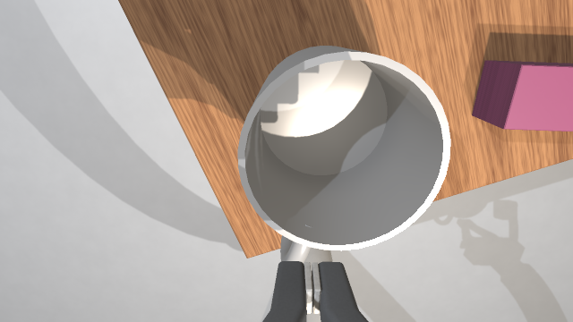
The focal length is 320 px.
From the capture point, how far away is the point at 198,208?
951 mm

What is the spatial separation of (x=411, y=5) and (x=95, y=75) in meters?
0.84

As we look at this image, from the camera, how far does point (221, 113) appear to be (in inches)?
8.45

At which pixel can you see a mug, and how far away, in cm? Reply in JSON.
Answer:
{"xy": [342, 150], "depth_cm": 21.9}

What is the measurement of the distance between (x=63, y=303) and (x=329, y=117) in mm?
1268

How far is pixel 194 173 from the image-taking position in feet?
2.99

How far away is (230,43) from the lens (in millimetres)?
199

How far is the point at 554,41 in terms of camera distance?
0.649 ft

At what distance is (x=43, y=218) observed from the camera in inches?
38.00

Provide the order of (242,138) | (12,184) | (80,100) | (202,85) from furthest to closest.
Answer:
1. (12,184)
2. (80,100)
3. (202,85)
4. (242,138)

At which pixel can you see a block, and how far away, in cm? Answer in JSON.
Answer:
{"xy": [525, 96], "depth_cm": 17.5}

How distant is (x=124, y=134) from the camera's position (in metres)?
0.87

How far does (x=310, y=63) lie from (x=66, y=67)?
906 millimetres

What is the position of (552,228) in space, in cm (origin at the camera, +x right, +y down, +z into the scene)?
(79.5, 20.2, 97.0)

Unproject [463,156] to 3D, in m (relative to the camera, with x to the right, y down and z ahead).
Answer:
(0.122, -0.003, 0.225)

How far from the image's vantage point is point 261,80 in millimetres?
207

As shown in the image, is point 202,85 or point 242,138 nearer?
point 242,138

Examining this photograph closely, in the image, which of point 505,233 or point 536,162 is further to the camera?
point 505,233

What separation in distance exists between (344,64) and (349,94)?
0.061 feet
